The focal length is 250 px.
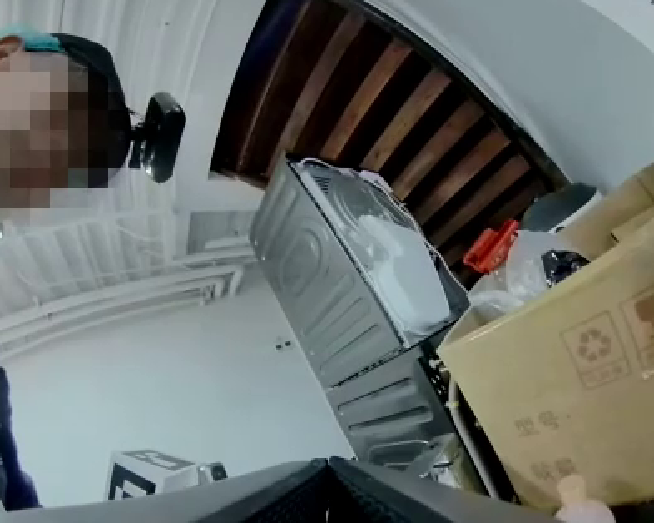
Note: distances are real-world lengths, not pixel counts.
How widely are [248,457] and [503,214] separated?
293.5 cm

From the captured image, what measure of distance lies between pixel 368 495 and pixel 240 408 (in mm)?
2345

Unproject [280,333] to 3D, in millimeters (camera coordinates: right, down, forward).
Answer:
(-510, 767, 2606)

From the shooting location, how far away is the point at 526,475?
0.628 feet

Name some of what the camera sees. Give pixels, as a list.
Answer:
- bottle (589,513)

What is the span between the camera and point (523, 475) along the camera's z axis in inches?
7.68

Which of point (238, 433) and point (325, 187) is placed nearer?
point (325, 187)

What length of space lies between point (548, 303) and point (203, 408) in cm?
236.1

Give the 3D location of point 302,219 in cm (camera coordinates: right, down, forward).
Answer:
(-8.9, -15.4, 92.7)

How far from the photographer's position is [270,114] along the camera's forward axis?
1.505m

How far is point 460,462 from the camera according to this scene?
238 millimetres

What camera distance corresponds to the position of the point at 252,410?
1.938 meters

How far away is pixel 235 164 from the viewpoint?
5.615 ft

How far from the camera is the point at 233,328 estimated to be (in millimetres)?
2406

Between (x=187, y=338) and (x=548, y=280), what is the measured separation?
2556 mm

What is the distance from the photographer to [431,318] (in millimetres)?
697

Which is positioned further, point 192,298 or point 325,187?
point 192,298

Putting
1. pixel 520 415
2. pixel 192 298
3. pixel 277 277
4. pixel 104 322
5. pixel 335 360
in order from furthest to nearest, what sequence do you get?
1. pixel 192 298
2. pixel 104 322
3. pixel 277 277
4. pixel 335 360
5. pixel 520 415
